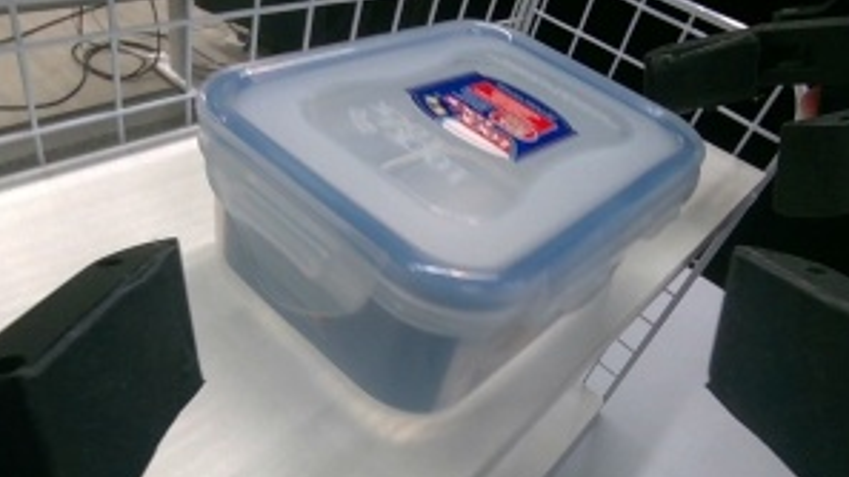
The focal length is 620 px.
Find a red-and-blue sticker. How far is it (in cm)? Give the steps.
Location: (484, 109)
Edge pixels: (426, 83), (549, 144)
Size in pixels = sqrt((549 - 426)**2 + (144 - 83)**2) = 137 px
Real size ~ 3.8 cm
Distance = focal length * real size / size in pixels = 620 * 3.8 / 137 = 17.2 cm
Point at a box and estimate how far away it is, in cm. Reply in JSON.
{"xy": [444, 172], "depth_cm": 14.0}
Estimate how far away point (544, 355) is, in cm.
17.3
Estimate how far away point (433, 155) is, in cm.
14.5
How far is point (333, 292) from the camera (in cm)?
13.7
